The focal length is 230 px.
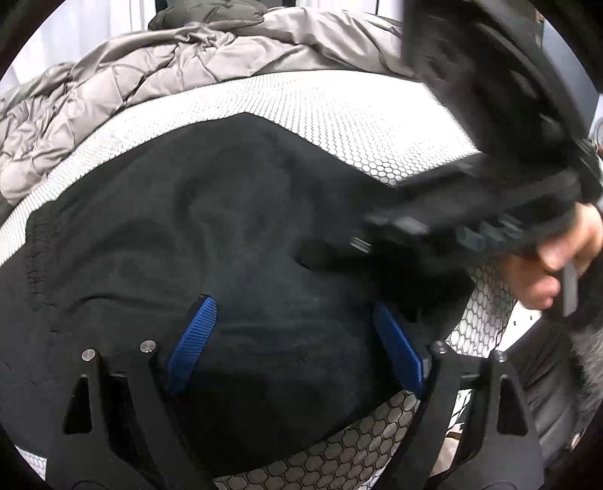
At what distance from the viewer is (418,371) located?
0.063 m

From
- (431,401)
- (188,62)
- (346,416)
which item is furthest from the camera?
(188,62)

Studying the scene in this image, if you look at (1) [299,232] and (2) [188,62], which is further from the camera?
(2) [188,62]

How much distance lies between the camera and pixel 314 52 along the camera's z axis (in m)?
0.470

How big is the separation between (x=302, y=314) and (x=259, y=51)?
0.626 m

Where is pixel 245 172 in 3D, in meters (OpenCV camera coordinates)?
(-0.040, -0.057, 0.183)

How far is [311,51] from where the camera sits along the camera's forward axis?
466mm

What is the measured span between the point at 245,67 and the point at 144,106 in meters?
0.286

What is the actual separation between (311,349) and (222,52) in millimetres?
667

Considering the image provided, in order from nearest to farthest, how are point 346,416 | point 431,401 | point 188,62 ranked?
point 431,401 → point 346,416 → point 188,62

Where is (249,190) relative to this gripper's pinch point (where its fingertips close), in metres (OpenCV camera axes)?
(-0.034, -0.074, 0.043)

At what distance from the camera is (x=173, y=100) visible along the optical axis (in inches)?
17.27

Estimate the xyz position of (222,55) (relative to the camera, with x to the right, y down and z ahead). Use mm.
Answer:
(-187, -481, 438)

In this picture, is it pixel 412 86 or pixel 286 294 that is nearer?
pixel 286 294

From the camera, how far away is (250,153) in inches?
7.67

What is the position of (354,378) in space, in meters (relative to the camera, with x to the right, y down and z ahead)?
(0.030, 0.068, 0.099)

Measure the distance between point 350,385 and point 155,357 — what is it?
0.293 feet

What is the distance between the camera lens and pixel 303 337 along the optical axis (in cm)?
11.2

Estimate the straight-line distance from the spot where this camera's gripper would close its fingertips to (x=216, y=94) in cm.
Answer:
50.2

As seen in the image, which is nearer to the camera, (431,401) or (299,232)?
(431,401)

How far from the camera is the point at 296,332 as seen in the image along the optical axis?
114 millimetres

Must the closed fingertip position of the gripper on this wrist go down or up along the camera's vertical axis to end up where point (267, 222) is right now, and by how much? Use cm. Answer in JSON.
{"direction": "up", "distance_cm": 4.8}

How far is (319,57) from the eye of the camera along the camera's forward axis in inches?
18.89

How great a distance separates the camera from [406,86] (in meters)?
0.456

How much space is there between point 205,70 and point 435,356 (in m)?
0.675

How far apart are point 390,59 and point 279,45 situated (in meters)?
0.297

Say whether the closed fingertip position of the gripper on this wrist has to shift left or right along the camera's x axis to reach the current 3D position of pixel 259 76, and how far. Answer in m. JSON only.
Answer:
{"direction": "left", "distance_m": 0.089}
